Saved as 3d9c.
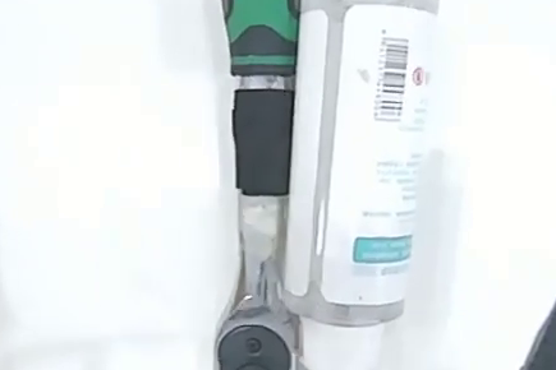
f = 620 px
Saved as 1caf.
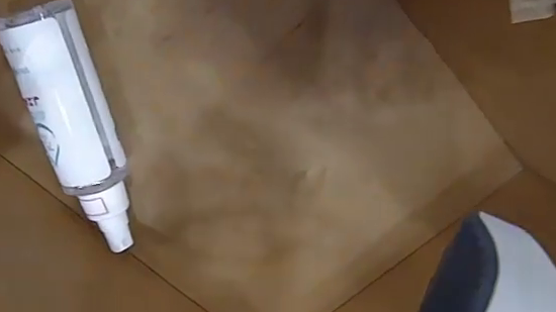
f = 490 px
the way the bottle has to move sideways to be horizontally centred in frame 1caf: right.
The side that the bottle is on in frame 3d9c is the right.
